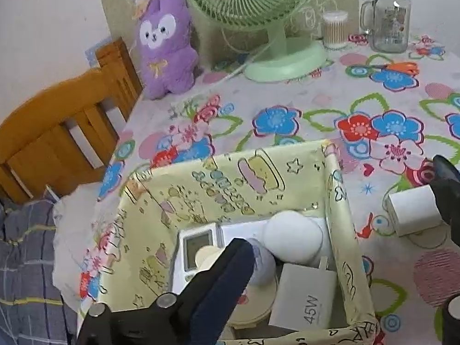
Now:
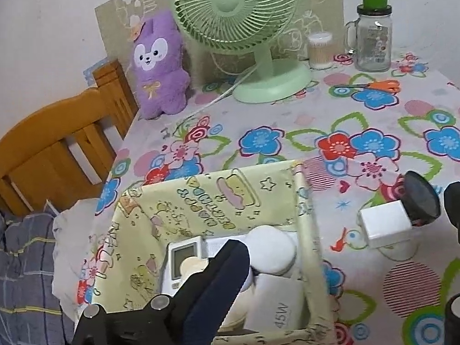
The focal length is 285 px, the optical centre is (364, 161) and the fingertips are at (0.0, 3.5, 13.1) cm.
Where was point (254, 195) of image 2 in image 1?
[279, 178]
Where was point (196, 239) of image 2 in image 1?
[211, 227]
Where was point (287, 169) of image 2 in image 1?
[317, 150]
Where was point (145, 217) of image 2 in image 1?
[155, 203]
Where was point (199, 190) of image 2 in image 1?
[217, 173]
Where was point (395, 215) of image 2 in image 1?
[424, 200]
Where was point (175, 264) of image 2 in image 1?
[188, 254]
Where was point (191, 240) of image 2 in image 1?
[205, 228]
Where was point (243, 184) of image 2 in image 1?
[267, 167]
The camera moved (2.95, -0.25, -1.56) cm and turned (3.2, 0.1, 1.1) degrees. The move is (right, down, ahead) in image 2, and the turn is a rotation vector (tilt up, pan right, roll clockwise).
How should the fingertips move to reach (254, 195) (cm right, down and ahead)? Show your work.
In image 1: (279, 178)
Lens distortion: too large to triangulate
Depth by eye ≈ 25.3 cm
Right of the camera ≈ -10.3 cm
Down from the camera ≈ 3.2 cm
Offset = (right, down, depth) - fingertips = (-10.3, 3.2, 25.3) - (0.0, 3.5, 13.1) = (-10.3, -0.3, 12.2) cm
Between the fingers? no
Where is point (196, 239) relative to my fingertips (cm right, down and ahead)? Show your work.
In image 1: (211, 227)
Lens distortion: too large to triangulate
Depth by eye ≈ 26.0 cm
Right of the camera ≈ -18.0 cm
Down from the camera ≈ 8.4 cm
Offset = (right, down, depth) - fingertips = (-18.0, 8.4, 26.0) - (0.0, 3.5, 13.1) = (-18.0, 4.9, 12.9) cm
Between the fingers? no
